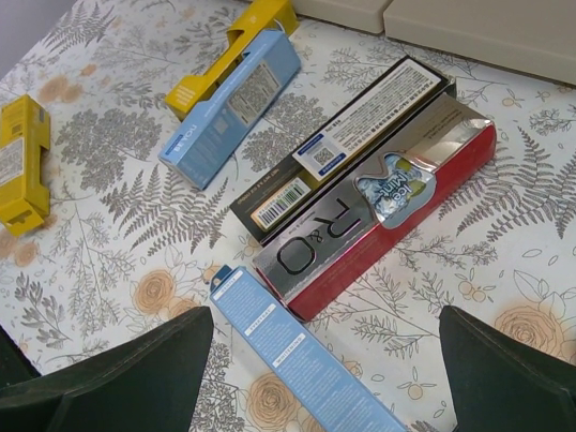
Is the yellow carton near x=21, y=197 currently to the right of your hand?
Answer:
no
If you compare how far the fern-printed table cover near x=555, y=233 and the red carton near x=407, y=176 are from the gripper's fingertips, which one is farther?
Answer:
the fern-printed table cover
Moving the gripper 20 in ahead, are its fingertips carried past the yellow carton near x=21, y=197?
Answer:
yes
